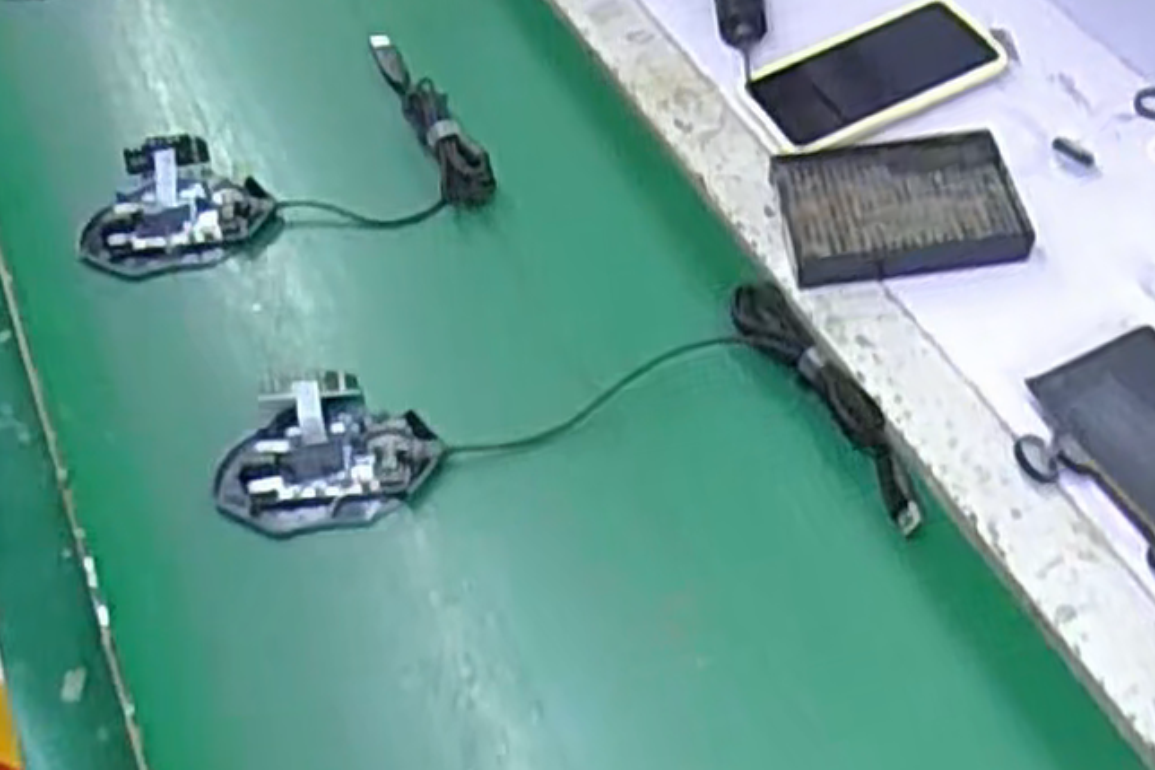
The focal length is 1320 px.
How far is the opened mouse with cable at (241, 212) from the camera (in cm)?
83.6
